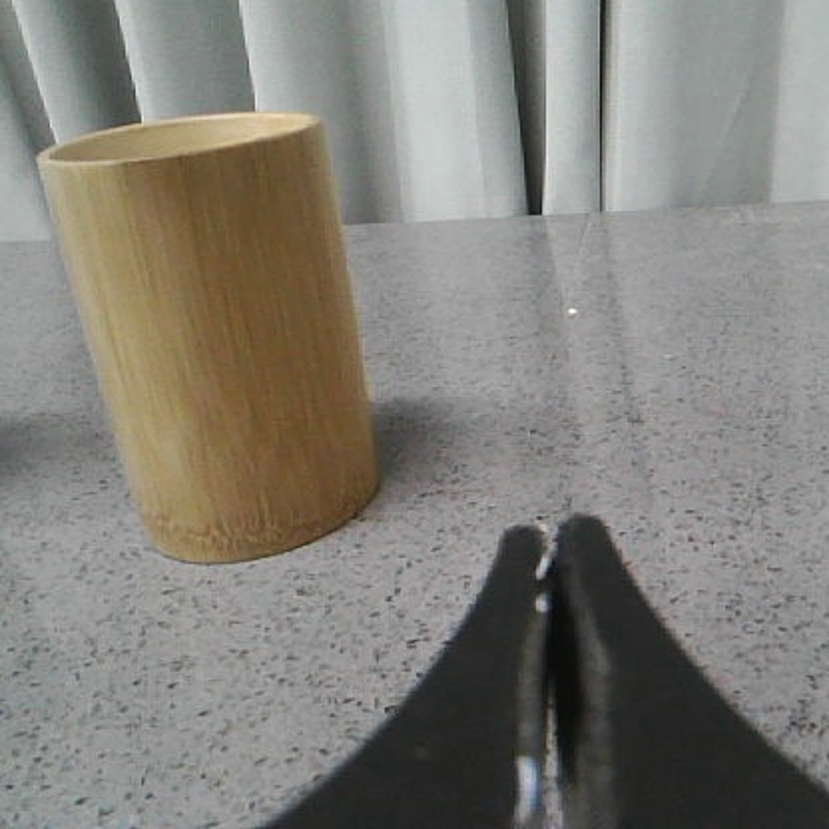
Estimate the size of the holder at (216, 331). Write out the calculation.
Physical size ~ 14.7 cm
Edge pixels: (175, 120), (263, 556)
Apparent size = sqrt((263 - 175)**2 + (556 - 120)**2) = 445 px
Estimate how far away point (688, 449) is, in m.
0.35
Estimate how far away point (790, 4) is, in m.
0.65
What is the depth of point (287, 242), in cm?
28.5
